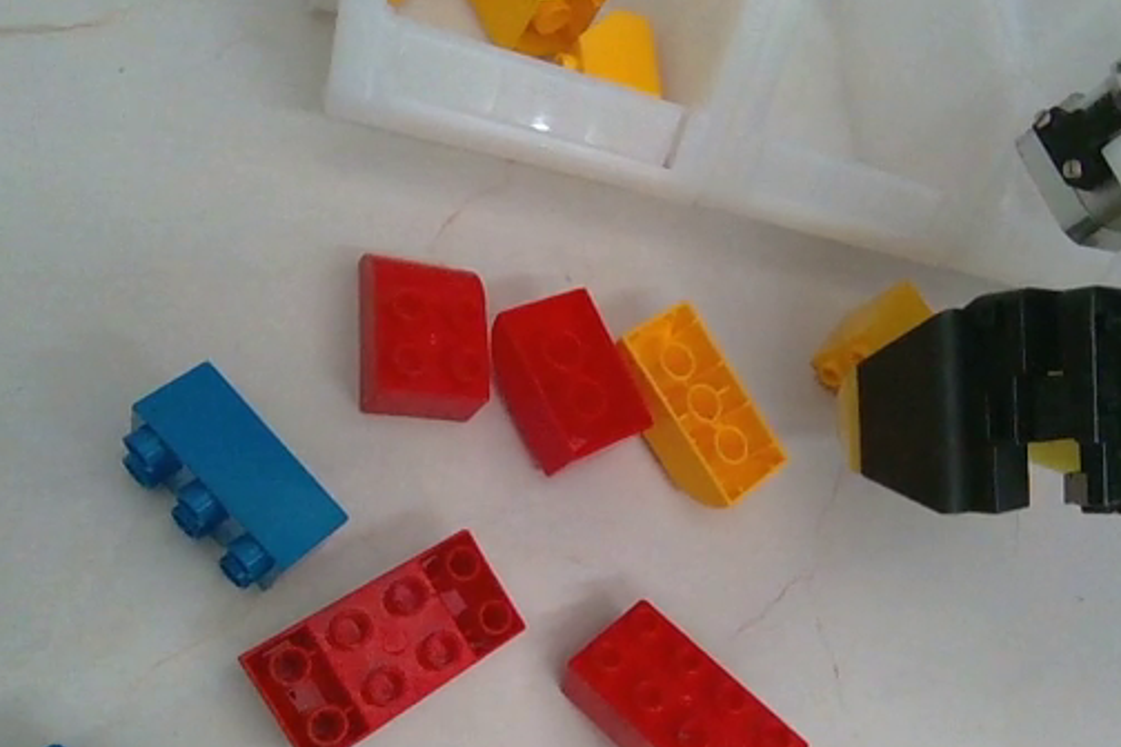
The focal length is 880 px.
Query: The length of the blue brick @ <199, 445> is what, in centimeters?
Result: The maximum extent of the blue brick @ <199, 445> is roughly 4.7 centimeters.
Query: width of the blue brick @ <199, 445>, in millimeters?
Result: The span of the blue brick @ <199, 445> from edge to edge is 30 millimeters.
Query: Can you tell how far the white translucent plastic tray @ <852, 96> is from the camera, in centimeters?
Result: From where the picture was taken, the white translucent plastic tray @ <852, 96> is about 39.3 centimeters away.
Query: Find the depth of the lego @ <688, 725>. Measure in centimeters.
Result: The distance between the lens and the lego @ <688, 725> is 23.3 centimeters.
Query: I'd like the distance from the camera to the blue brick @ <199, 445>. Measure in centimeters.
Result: The camera is separated from the blue brick @ <199, 445> by 19.1 centimeters.
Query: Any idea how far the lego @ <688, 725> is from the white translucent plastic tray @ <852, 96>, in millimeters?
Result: The distance of the lego @ <688, 725> from the white translucent plastic tray @ <852, 96> is about 299 millimeters.
